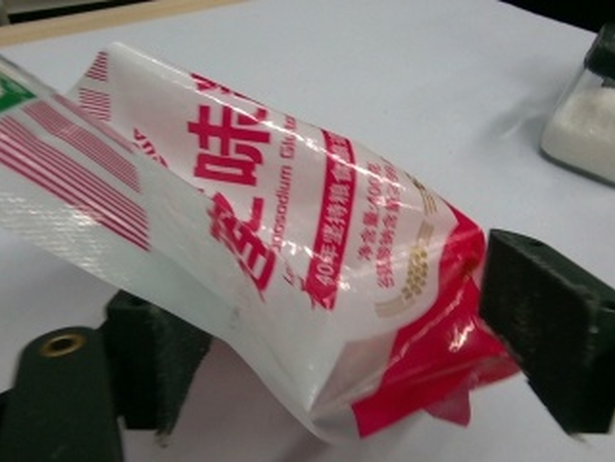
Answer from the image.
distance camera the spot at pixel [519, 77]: Roughly 408 mm
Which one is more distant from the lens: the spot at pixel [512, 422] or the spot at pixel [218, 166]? The spot at pixel [512, 422]
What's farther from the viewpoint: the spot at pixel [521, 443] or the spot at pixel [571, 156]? The spot at pixel [571, 156]
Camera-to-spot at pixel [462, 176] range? Roughly 280 mm
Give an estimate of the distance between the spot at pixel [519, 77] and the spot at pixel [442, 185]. Roughly 221 mm
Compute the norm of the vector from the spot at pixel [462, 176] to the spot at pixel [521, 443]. Roughly 169 mm
